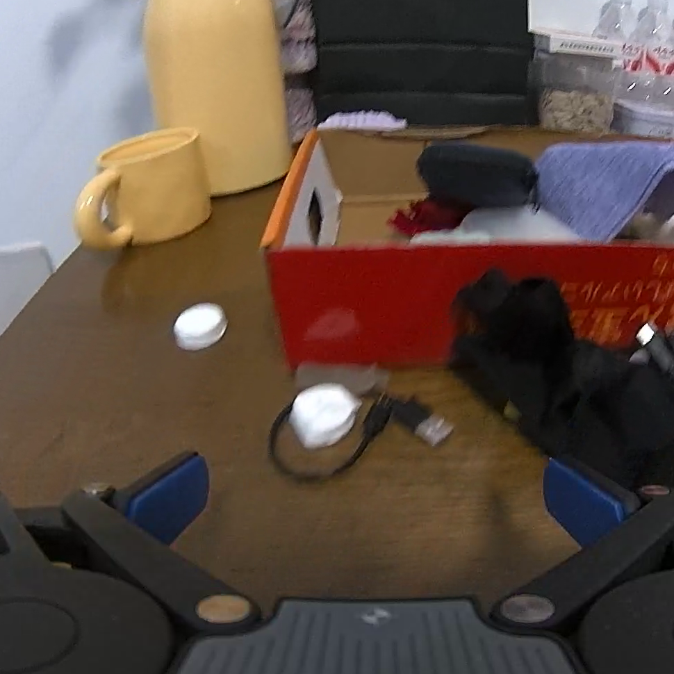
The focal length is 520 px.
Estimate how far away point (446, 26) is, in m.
0.533
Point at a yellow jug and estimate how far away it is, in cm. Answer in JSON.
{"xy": [212, 39], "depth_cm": 39.8}
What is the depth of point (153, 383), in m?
0.260
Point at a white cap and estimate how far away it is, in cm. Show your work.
Position in the image: (201, 324)
Opposite edges: (174, 335), (226, 317)
Size in pixels = √((226 - 174)² + (335 - 317)²) = 55 px
Physical size ≈ 3.2 cm
Depth = focal length · physical size / size in pixels = 520 · 3.2 / 55 = 30.3 cm
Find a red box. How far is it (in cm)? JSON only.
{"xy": [355, 293], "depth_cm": 23.1}
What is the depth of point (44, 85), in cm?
64.4
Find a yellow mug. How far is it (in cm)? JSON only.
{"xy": [154, 190], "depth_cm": 38.0}
